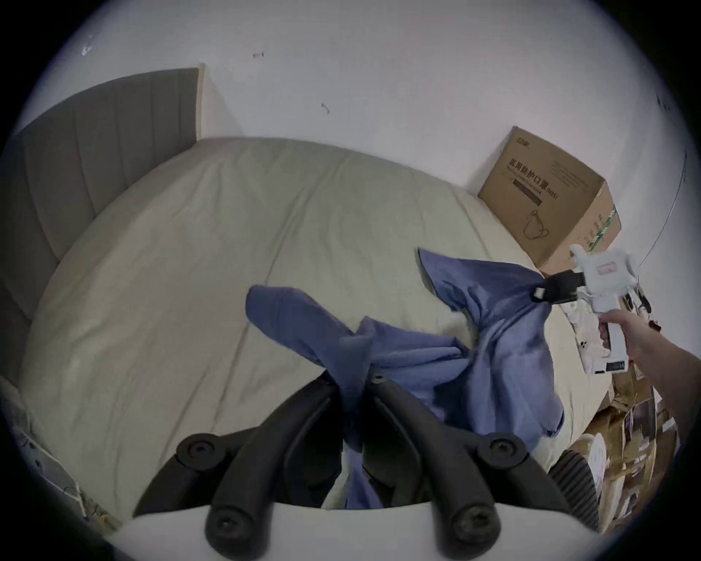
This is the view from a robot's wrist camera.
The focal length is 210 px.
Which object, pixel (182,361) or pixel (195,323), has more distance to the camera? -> Pixel (195,323).
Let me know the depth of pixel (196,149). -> Approx. 54.7 cm.
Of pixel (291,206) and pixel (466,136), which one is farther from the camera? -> Pixel (466,136).
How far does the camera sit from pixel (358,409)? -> Approx. 8.9 cm.
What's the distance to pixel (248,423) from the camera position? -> Approx. 15.6 cm.
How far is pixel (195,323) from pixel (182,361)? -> Approx. 5.0 cm.
